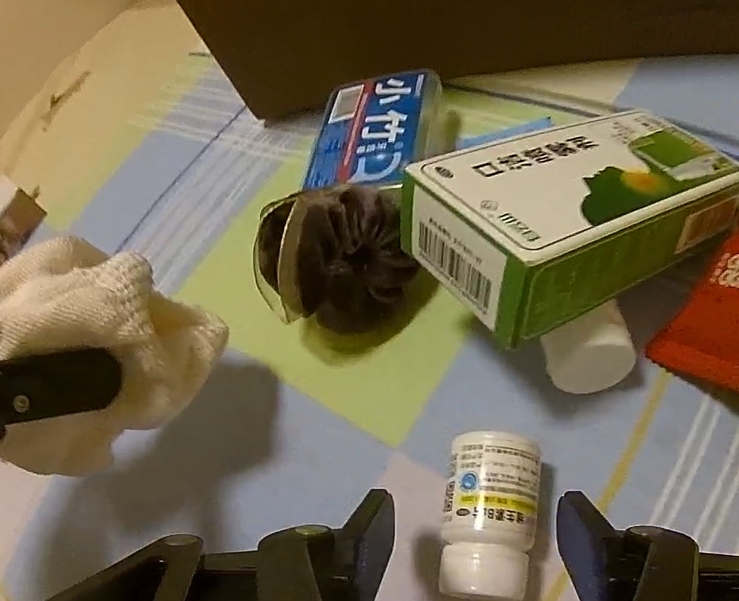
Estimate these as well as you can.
farther target (the spot at x=450, y=186, the spot at x=667, y=100) - The spot at x=667, y=100
point-to-point distance the spot at x=50, y=266–the spot at x=667, y=100 - 257 mm
more distant: the spot at x=657, y=438 or the spot at x=519, y=400 - The spot at x=519, y=400
